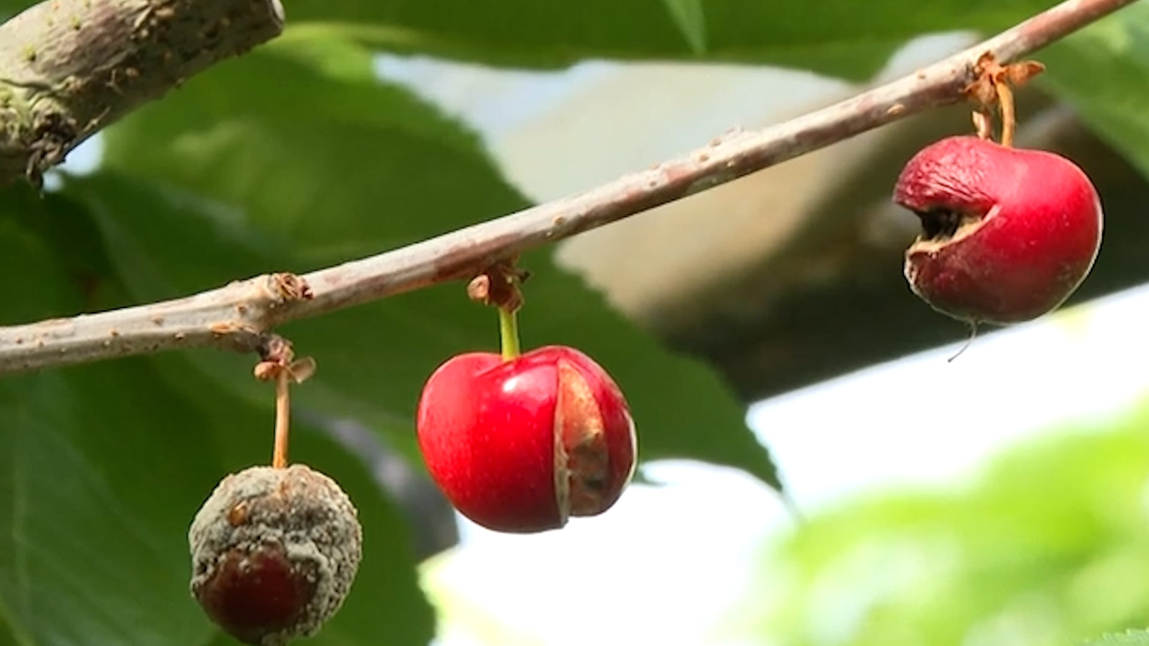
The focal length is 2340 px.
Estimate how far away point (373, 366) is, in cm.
28.8
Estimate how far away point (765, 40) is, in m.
0.294
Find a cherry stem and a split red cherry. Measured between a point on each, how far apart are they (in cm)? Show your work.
Cherry stem: at (282, 420), depth ≈ 20.7 cm
Split red cherry: at (526, 438), depth ≈ 20.7 cm
Offset in the image plane ≈ 2.2 cm
Depth offset = 20.7 − 20.7 = 0.0 cm
Total distance = √(offset in the image plane² + depth offset²) = √(2.2² + 0.0²) = 2.2 cm
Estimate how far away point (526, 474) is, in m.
0.206
